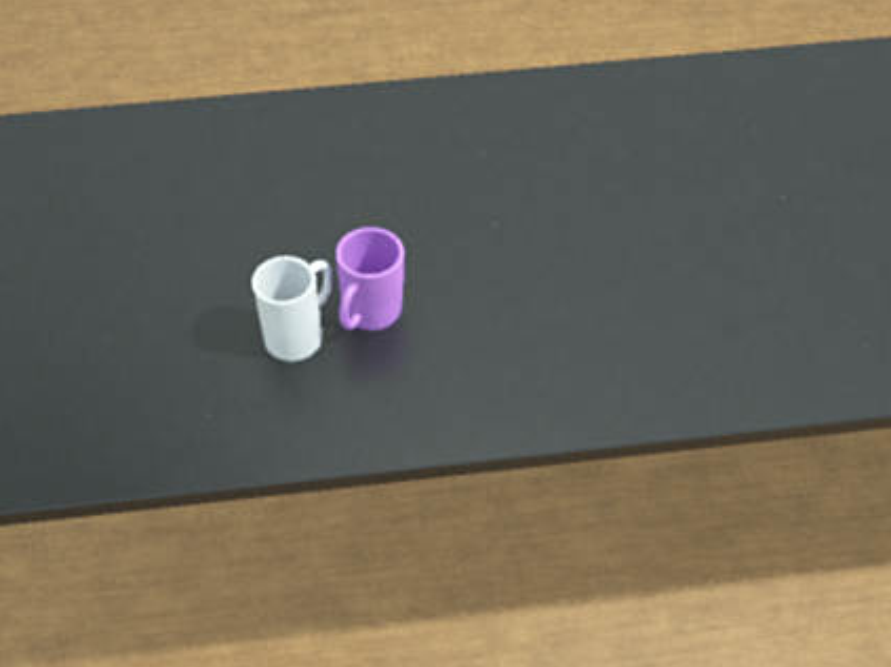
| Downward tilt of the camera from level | 52 deg |
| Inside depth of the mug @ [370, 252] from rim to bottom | 9.7 centimeters |
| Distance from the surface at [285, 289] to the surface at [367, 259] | 10.9 centimeters |
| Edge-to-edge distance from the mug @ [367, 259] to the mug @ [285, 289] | 0.9 centimeters |
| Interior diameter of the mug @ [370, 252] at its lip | 7.0 centimeters |
